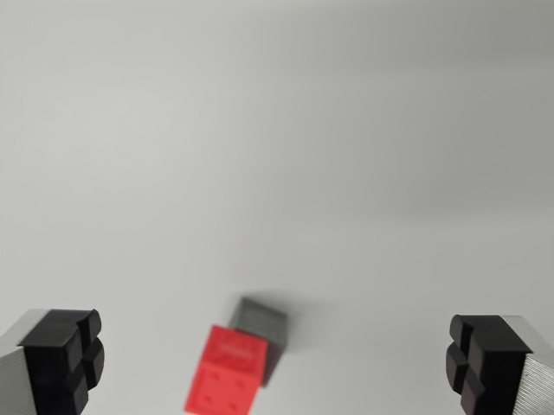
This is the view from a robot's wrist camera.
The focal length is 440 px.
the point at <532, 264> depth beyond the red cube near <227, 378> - 7 centimeters
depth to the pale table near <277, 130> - 40 centimeters
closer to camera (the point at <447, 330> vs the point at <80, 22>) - the point at <80, 22>
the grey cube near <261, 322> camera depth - 44 centimeters
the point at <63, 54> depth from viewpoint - 38 centimeters
